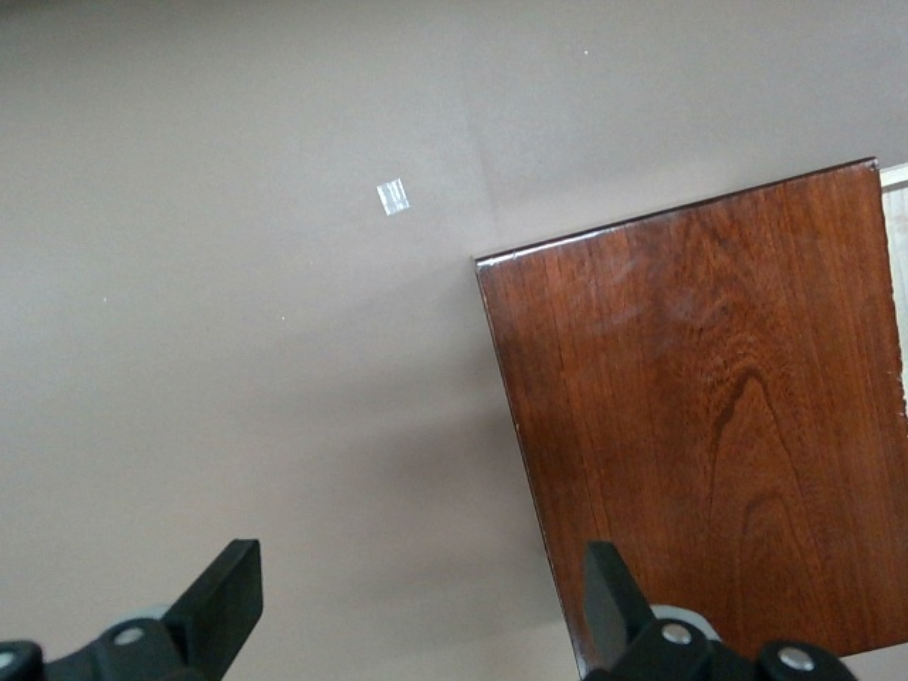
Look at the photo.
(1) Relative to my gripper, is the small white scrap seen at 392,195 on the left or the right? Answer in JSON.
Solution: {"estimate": "left"}
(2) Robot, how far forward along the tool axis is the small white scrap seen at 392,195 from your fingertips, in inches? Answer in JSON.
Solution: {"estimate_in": 15.0}
